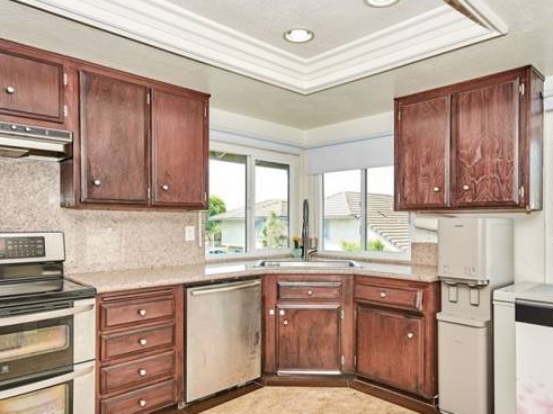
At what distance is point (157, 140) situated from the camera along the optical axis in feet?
9.93

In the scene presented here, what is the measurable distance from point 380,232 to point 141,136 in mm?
2150

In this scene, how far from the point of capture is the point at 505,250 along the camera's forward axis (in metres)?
2.79

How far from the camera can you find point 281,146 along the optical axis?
4248 mm

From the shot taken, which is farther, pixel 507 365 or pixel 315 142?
pixel 315 142

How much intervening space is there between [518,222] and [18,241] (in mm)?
3108

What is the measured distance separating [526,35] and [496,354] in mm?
1729

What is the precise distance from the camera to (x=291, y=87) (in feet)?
10.0

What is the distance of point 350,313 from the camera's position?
129 inches

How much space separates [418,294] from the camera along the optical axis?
9.45ft

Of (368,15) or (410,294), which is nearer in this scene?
(368,15)

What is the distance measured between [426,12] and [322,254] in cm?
250

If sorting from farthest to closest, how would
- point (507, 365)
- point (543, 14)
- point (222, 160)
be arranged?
point (222, 160) → point (507, 365) → point (543, 14)

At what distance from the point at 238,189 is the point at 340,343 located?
1.62m

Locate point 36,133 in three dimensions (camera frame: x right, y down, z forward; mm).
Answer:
(-1263, -387, 2426)

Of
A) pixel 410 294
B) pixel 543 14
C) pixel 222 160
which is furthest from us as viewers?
pixel 222 160

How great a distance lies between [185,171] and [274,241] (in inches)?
56.4

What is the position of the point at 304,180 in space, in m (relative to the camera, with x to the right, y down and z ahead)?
(0.29, -0.26, 4.49)

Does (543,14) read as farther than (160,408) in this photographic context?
No

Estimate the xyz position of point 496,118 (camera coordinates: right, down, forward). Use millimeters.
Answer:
(1365, -547, 2758)

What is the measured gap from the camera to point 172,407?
111 inches

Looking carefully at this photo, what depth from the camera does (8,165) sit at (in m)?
2.69

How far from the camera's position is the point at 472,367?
2.60 m
